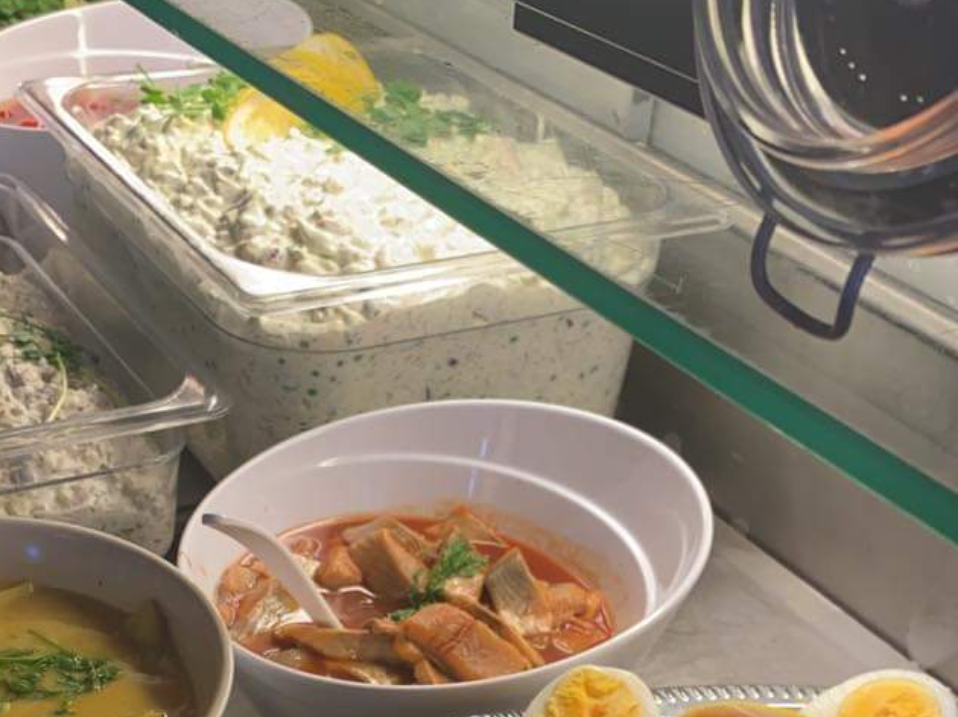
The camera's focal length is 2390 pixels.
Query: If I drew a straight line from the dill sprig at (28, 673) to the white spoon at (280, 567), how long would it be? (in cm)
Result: 11.1
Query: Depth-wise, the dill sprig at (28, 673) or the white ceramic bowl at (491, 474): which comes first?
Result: dill sprig
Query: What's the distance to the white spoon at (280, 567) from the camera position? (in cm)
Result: 89.1
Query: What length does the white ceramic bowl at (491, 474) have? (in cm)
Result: 20.5
